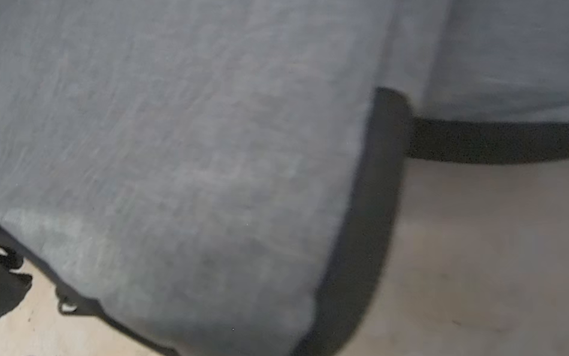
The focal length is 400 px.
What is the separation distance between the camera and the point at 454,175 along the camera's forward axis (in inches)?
5.94

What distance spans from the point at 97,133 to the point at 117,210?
0.99 inches

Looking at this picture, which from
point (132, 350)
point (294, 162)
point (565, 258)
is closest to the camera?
point (294, 162)

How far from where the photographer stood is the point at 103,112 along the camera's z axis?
0.110 m

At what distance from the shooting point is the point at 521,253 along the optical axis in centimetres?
14.4

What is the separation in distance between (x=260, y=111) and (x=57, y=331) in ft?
0.515

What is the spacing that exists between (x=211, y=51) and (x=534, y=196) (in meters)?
0.104

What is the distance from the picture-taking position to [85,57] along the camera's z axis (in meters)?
0.115

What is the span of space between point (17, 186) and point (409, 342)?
132mm

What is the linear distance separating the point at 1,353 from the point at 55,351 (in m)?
0.039

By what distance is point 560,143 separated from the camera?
13.4 centimetres

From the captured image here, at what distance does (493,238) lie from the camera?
0.146 metres

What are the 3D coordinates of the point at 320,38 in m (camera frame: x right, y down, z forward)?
(0.008, -0.030, 0.095)

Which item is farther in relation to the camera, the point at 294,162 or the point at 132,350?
the point at 132,350

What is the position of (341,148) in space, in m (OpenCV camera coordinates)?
(0.011, -0.006, 0.091)

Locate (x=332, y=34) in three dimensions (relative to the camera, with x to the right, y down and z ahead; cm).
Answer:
(1.0, -3.0, 9.5)

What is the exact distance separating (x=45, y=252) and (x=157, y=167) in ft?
0.132

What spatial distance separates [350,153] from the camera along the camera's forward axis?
91mm

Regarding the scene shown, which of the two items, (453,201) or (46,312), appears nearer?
(453,201)

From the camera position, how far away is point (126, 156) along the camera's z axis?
10.4cm

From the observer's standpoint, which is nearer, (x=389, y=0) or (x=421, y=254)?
(x=389, y=0)

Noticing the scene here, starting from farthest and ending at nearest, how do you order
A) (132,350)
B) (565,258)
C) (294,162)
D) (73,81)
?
(132,350), (565,258), (73,81), (294,162)

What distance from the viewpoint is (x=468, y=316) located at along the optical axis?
0.145 metres
